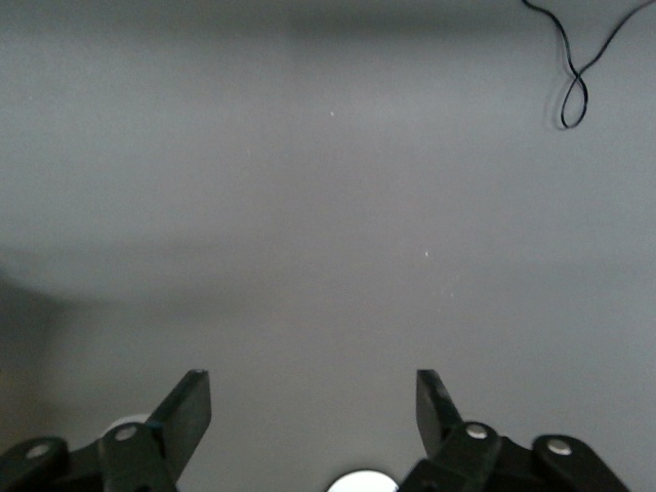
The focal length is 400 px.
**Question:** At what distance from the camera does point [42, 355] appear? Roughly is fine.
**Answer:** 63 cm.

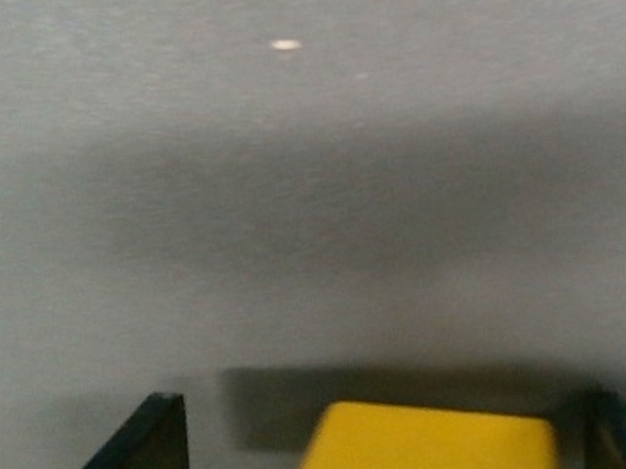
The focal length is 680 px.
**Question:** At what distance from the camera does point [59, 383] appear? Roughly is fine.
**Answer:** 18 cm.

